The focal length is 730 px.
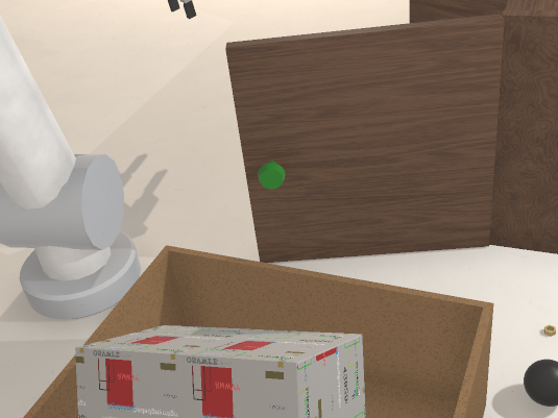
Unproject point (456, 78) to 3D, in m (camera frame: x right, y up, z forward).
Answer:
(0.170, 0.125, 0.704)

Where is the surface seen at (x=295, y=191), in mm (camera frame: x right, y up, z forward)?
(18, 19, 780)

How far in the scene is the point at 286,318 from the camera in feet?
2.20

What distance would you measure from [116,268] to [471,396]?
0.43 metres

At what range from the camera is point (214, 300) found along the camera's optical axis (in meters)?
0.69

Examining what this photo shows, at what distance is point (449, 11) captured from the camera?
130.0 cm

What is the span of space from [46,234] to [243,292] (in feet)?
0.74

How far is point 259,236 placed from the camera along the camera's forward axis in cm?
81.5

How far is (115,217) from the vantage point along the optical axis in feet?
2.62

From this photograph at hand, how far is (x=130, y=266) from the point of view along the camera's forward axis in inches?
32.08

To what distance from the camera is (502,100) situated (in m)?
0.72

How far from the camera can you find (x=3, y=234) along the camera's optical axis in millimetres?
759

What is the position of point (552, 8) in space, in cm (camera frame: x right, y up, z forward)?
(25.0, 18.3, 67.6)

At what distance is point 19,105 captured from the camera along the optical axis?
0.65m
